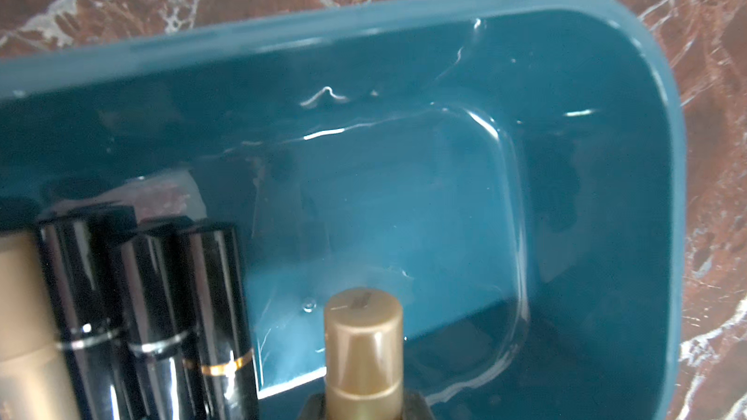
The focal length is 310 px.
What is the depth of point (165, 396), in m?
0.113
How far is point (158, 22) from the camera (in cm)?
11.1
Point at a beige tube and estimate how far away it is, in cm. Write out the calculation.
Pixel: (362, 313)
Opposite edges: (326, 401), (402, 400)
Size in the image = √((402 − 326)² + (401 − 400)²) = 76 px
True size ≈ 1.8 cm
Distance = focal length × true size ÷ size in the image = 310 × 1.8 ÷ 76 = 7.3 cm
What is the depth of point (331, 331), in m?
0.072
